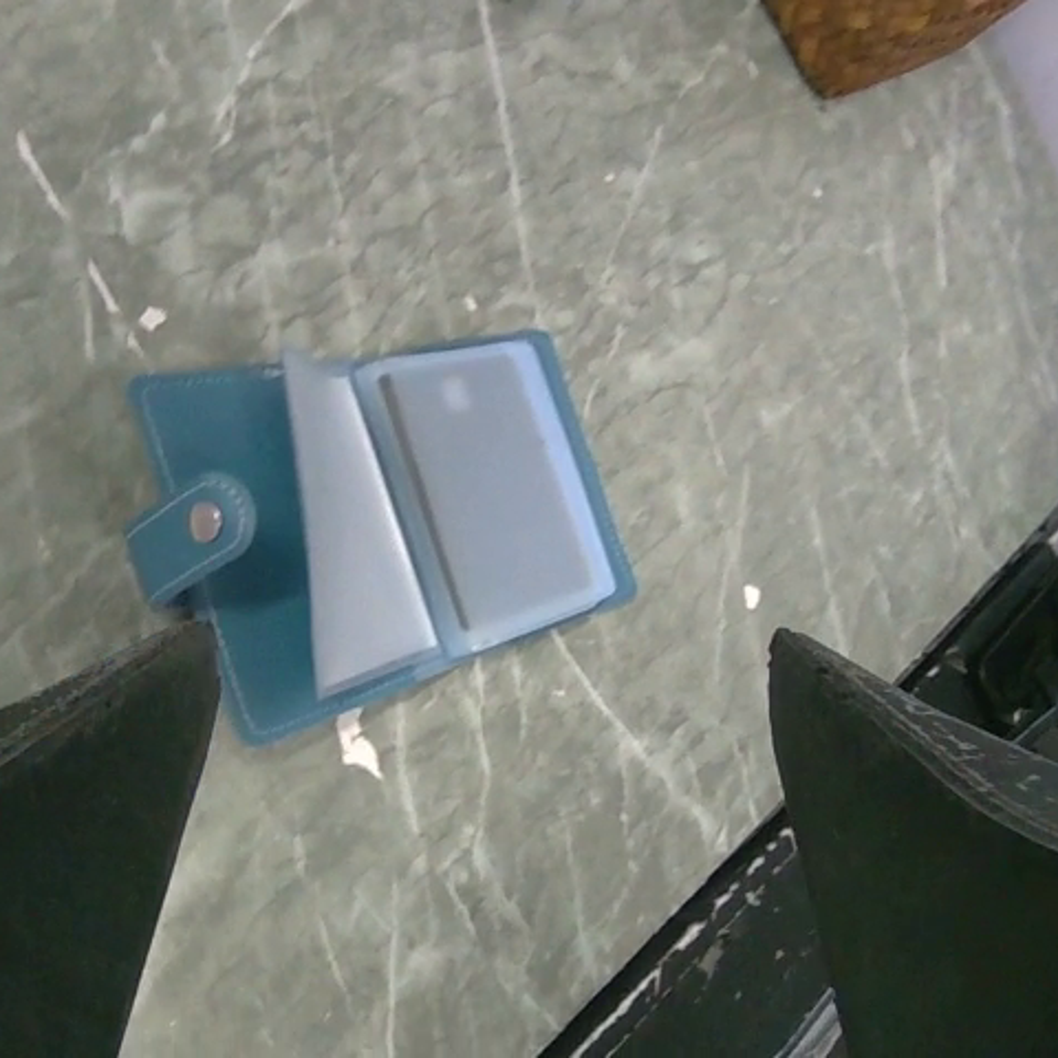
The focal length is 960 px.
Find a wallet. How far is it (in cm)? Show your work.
Position in the image: (378, 527)
Endpoints: (308, 355), (421, 680)
Size in pixels = √((421 − 308)² + (680 − 355)²) = 344 px
Real size ≈ 10.5 cm
Depth = focal length × real size / size in pixels = 960 × 10.5 / 344 = 29.3 cm
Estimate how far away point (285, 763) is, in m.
0.273
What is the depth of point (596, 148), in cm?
39.3
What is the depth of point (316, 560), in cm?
27.0
